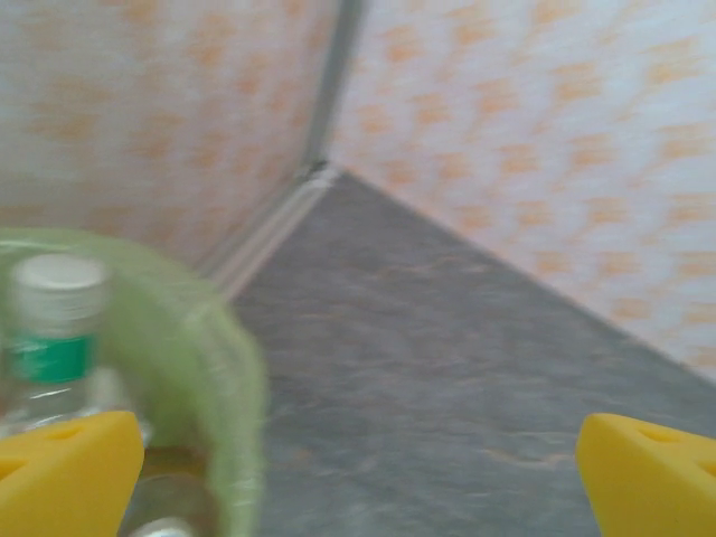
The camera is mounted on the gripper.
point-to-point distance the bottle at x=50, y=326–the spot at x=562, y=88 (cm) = 57
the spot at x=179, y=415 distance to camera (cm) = 29
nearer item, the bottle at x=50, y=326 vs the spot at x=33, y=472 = spot at x=33, y=472
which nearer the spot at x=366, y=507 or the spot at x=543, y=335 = spot at x=366, y=507
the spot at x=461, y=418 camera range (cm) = 55
